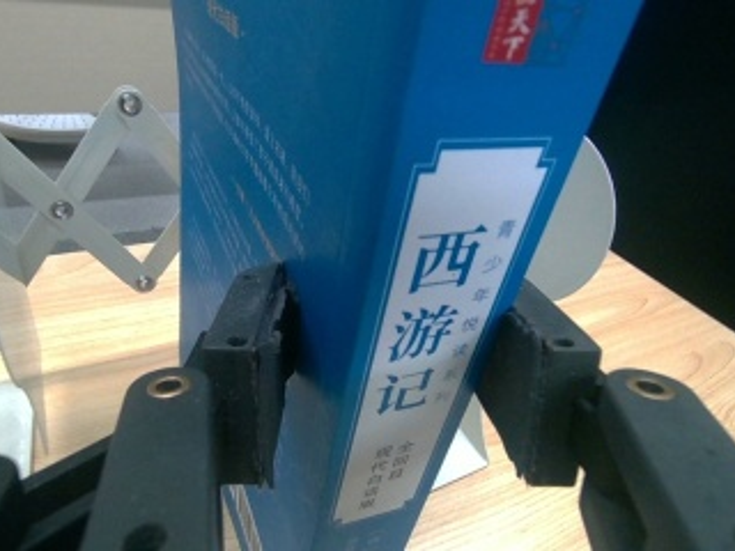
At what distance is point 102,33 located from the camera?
1.156m

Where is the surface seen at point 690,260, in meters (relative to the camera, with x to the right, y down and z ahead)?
(0.637, -0.030, 1.041)

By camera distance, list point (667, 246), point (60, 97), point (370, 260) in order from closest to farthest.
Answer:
point (370, 260) → point (667, 246) → point (60, 97)

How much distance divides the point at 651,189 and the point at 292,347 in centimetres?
121.2

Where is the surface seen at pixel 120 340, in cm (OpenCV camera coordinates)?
(-14.9, 3.9, 28.8)

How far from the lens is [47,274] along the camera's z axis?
32.1 centimetres

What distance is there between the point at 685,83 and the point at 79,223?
1168mm

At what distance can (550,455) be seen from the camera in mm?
78

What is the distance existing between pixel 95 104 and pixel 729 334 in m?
1.396

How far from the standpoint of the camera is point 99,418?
9.61 inches

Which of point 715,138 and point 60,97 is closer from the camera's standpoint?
point 715,138

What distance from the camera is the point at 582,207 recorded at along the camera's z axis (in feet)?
0.666

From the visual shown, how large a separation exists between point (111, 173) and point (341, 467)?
1876mm

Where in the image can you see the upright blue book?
(389,173)

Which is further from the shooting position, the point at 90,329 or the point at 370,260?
the point at 90,329

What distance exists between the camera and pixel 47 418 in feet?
0.778

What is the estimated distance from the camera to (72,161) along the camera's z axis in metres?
0.211

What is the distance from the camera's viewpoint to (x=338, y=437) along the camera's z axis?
80 mm
